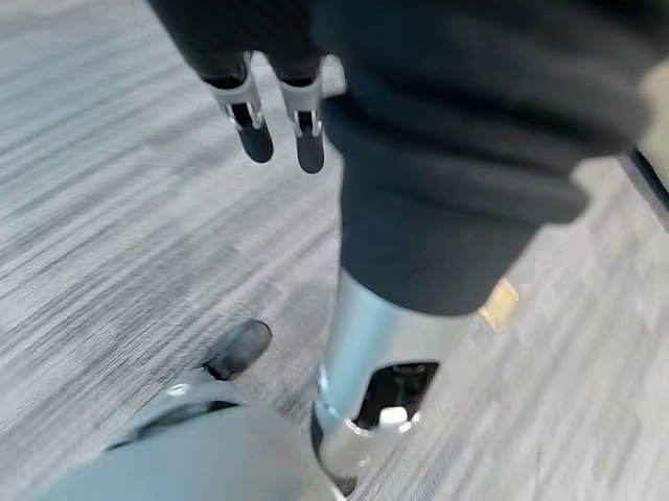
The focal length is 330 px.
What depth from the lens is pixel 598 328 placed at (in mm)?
871

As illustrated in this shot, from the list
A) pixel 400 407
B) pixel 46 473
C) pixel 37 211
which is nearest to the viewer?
pixel 400 407

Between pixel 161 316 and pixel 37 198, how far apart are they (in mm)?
282

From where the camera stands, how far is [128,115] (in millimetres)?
614

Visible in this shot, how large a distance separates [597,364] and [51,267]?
1.186 metres

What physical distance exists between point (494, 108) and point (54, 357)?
0.654m

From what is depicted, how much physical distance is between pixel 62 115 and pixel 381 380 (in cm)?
75.8

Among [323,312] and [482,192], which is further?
[323,312]

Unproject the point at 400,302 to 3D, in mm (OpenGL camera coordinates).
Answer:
(17, -9, -93)

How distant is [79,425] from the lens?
48.4cm

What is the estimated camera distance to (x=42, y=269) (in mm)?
518

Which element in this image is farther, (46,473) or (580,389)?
(580,389)

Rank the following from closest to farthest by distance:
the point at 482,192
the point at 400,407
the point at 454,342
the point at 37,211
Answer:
the point at 482,192 < the point at 454,342 < the point at 400,407 < the point at 37,211

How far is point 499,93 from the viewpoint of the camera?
0.063 m

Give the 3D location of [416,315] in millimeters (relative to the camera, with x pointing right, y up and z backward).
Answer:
(22, -14, -95)

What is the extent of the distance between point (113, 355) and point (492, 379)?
729 mm

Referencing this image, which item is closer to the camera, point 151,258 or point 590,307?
point 151,258

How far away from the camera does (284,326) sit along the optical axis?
60.4 cm

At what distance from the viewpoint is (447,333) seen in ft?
0.325

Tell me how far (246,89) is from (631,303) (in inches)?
46.93

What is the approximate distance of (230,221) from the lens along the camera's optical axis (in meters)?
0.621

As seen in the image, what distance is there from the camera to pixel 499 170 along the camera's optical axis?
70 millimetres

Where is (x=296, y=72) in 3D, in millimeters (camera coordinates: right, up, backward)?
(-18, 78, -130)
